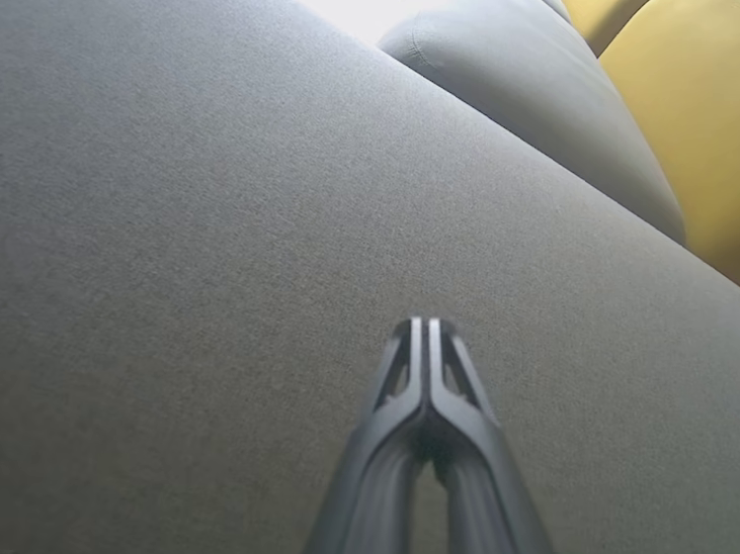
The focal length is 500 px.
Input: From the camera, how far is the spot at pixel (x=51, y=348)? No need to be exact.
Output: 171 millimetres
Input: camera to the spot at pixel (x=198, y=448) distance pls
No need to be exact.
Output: 174 millimetres
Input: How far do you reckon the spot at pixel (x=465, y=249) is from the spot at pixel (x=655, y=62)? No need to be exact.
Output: 1165 millimetres
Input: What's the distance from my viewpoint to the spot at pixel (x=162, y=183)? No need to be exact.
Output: 224 millimetres
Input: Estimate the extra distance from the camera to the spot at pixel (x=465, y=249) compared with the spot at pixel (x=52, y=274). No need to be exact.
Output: 109 millimetres
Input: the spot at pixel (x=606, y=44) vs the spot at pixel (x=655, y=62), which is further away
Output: The spot at pixel (x=606, y=44)
